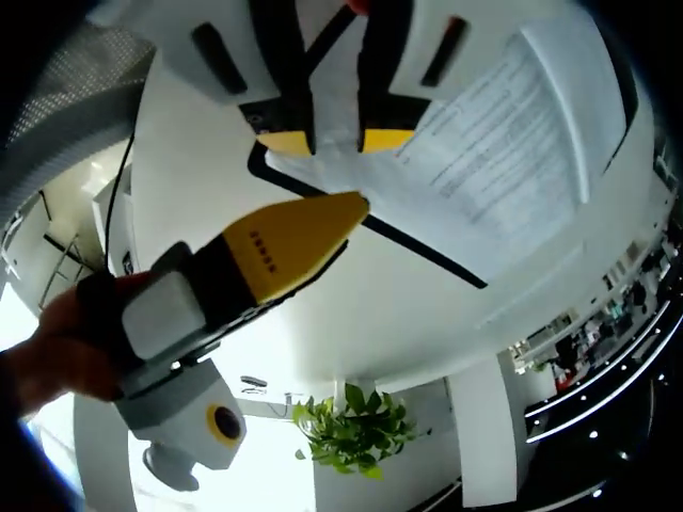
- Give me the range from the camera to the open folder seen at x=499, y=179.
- 13.4 cm
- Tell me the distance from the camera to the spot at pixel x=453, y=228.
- 17.5 cm
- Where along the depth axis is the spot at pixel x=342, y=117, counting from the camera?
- 10.5 cm
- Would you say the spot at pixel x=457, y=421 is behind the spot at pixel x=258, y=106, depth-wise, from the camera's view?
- Yes
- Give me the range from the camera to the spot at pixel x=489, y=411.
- 162.4 cm
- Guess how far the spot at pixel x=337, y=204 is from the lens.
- 6.7 cm
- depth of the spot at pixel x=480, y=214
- 16.2 cm
